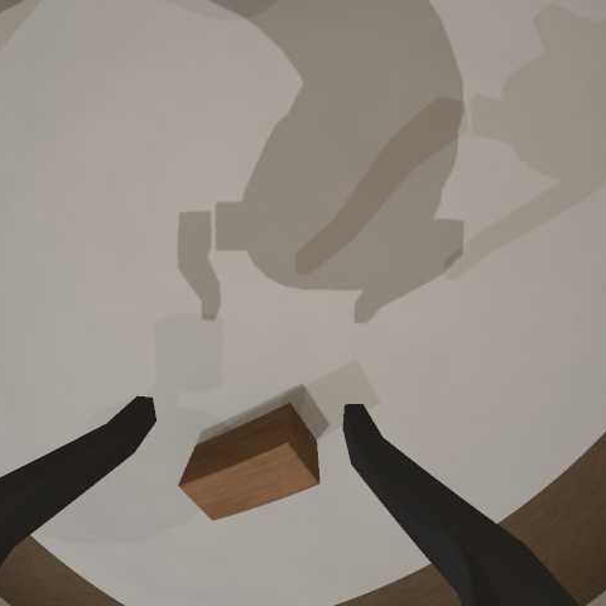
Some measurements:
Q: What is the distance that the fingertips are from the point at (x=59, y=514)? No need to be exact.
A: Approx. 0.26 m.
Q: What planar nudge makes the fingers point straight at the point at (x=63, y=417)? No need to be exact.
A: 0.14 m left, then 0.05 m down.
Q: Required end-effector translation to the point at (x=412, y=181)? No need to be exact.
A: 0.07 m right, then 0.09 m up, then 0.06 m forward.
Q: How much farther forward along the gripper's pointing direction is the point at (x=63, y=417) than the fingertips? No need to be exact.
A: Approx. 0.06 m.
